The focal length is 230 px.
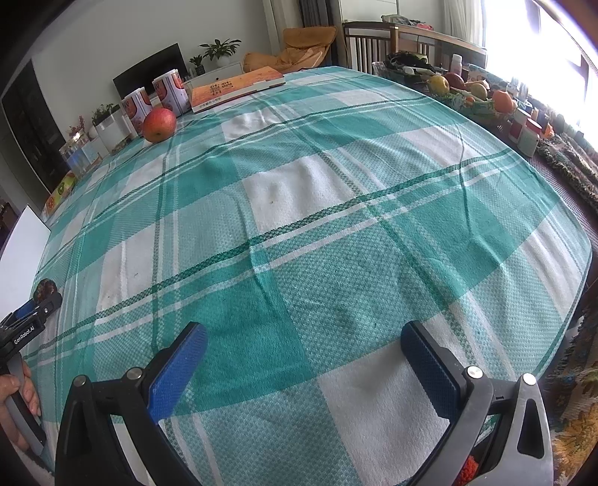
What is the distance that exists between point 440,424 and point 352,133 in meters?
0.27

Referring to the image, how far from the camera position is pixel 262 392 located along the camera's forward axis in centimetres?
10.2

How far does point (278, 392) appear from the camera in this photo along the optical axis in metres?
0.10

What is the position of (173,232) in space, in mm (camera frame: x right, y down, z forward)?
(-113, -22, 178)

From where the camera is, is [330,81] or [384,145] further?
[330,81]

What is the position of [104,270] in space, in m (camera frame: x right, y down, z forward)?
(-0.199, 0.014, 0.167)

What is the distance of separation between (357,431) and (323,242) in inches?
4.45

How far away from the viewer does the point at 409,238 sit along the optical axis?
0.14 metres

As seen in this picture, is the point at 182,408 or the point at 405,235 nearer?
the point at 182,408

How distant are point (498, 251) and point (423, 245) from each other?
63mm

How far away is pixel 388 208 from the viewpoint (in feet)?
0.51

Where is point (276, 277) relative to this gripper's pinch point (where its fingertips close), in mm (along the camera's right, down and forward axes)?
(-17, -24, 9)

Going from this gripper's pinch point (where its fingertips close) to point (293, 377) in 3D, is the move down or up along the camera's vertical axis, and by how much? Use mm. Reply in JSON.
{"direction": "down", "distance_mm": 24}

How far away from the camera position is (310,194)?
0.17 meters

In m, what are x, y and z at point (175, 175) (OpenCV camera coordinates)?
(-0.153, -0.098, 0.234)

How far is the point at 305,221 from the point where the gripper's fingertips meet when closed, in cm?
6.8

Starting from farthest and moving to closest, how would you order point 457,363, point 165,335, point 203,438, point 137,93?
point 137,93, point 165,335, point 203,438, point 457,363

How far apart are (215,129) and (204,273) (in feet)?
0.84

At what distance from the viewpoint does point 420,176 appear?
6.74 inches

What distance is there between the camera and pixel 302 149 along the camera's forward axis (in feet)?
0.71

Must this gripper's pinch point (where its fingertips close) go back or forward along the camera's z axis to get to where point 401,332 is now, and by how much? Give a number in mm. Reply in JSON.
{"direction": "back", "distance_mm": 23}

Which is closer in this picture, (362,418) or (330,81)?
(362,418)

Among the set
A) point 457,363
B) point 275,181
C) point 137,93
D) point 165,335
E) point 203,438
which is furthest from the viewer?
point 137,93

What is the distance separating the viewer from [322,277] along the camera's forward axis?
0.13m

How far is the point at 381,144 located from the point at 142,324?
0.871 ft

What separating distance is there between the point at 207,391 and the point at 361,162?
21.0 centimetres

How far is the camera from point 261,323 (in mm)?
123
